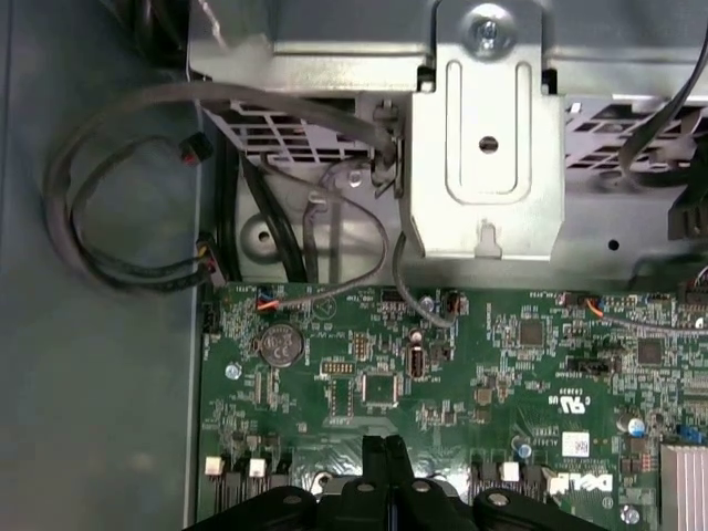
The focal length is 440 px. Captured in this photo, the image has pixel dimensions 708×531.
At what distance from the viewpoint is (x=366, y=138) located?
13.7 cm

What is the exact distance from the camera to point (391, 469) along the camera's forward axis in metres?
0.12

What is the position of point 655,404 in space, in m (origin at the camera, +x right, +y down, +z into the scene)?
(0.148, 0.065, 0.212)

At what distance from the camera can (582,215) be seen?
0.753ft

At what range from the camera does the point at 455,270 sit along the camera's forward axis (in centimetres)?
22.9

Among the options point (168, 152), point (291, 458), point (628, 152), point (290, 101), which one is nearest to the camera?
point (290, 101)

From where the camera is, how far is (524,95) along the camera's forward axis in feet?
0.45

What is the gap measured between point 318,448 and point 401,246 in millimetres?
115

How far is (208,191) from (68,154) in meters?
0.12

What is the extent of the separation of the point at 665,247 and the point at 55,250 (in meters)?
0.27

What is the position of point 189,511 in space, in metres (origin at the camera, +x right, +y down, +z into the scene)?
(-0.078, 0.115, 0.209)

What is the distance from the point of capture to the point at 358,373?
0.21 meters

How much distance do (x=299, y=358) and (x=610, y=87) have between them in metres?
0.17

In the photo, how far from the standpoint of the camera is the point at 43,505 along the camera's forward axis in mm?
114

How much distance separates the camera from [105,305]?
0.14 meters

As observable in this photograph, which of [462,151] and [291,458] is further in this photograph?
[291,458]

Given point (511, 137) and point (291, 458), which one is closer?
point (511, 137)

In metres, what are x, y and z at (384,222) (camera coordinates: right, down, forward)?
(0.017, -0.026, 0.232)

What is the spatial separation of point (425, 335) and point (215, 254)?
108 millimetres

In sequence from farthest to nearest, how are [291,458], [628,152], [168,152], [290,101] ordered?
[291,458] → [168,152] → [628,152] → [290,101]

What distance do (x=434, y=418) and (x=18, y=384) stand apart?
0.553 feet

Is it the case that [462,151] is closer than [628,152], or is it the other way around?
[462,151]

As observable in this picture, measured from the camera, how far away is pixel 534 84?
0.14 m
